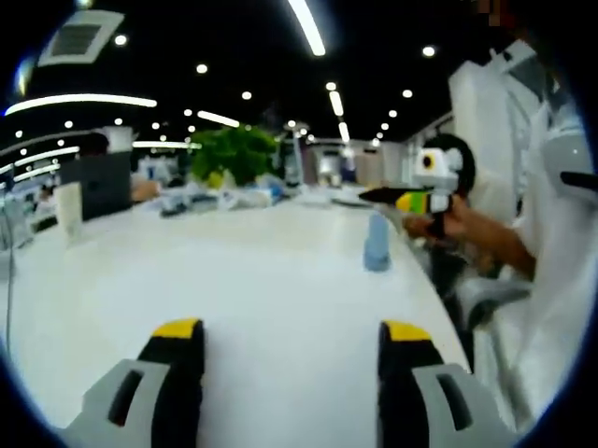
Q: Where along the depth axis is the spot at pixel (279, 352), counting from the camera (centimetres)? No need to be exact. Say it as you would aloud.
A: eleven centimetres
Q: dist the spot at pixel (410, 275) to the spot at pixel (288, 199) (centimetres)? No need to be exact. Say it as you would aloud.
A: fifty-five centimetres
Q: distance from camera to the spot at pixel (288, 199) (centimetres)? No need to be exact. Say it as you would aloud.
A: seventy centimetres
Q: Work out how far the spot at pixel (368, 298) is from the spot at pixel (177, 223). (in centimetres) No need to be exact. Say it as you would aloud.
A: forty-one centimetres
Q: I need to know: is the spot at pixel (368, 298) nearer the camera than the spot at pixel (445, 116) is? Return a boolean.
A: true
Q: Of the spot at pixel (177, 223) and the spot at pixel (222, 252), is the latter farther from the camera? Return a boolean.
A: false
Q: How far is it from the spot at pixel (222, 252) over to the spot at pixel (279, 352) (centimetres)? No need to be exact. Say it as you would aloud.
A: eighteen centimetres
